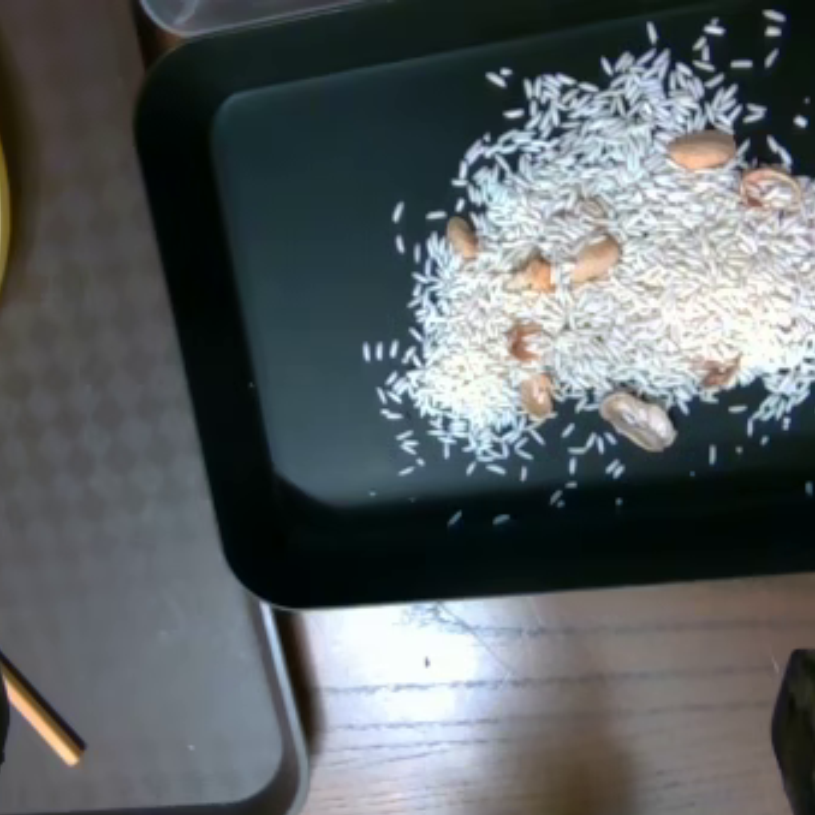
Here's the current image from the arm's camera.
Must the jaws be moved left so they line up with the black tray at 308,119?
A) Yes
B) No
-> A
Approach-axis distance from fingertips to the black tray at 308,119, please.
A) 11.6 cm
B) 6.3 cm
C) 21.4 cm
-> C
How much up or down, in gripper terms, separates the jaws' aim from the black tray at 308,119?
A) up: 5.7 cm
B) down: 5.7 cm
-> A
